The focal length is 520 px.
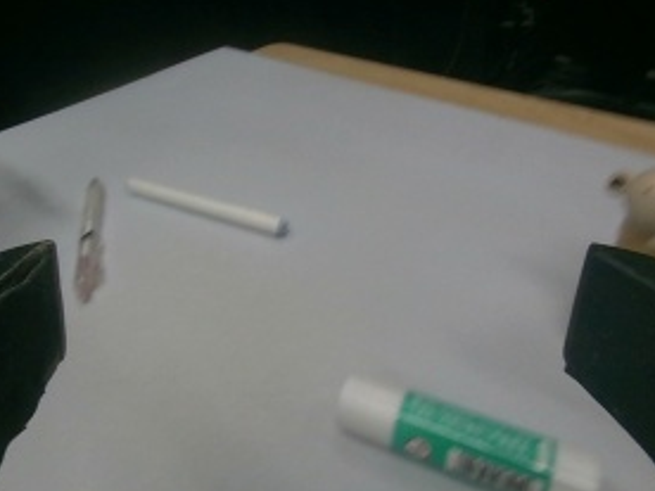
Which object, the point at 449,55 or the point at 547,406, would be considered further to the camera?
the point at 449,55

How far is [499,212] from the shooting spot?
0.36m

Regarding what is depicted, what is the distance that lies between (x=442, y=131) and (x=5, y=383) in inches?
17.10

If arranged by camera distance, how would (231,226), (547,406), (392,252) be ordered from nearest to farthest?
(547,406) < (392,252) < (231,226)

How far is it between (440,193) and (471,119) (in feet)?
0.41

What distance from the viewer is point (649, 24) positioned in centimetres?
154.2

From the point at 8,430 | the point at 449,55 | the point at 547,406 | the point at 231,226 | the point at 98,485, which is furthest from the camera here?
the point at 449,55

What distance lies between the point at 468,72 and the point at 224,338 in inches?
61.73

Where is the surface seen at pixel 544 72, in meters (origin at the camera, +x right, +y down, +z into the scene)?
(0.815, -0.660, 2.058)

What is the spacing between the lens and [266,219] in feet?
1.14

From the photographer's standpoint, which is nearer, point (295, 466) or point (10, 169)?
point (295, 466)

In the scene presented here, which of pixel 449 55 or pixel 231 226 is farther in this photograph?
pixel 449 55

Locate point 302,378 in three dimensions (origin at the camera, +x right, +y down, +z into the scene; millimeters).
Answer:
(-13, 66, 259)

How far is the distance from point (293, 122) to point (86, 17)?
0.66 m

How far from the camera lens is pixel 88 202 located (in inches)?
15.37

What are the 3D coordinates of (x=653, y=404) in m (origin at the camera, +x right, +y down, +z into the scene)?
(0.045, 0.022, 0.078)

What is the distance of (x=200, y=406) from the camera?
0.25 m

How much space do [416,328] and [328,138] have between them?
0.23m

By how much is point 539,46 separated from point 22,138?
192.3 cm

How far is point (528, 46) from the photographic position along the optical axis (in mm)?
1909

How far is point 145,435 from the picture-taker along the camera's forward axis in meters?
0.23

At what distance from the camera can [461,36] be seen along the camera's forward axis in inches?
61.50

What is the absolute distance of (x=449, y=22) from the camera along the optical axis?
1.55 meters
